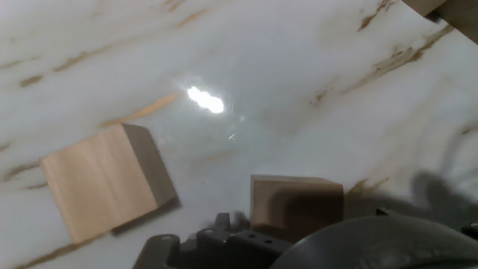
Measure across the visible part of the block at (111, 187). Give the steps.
True span: about 5.9 cm
Edge pixels: (89, 137), (127, 221)
Apparent span = sqrt((127 - 89)^2 + (221 - 137)^2) = 92 px
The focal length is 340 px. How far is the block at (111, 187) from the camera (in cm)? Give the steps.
Depth = focal length * true span / apparent span = 340 * 5.9 / 92 = 21.8 cm
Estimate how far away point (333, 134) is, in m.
0.28
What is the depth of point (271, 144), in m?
0.28
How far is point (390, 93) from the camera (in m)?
0.28
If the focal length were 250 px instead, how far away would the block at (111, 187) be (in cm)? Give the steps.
Depth = focal length * true span / apparent span = 250 * 5.9 / 92 = 16.0 cm
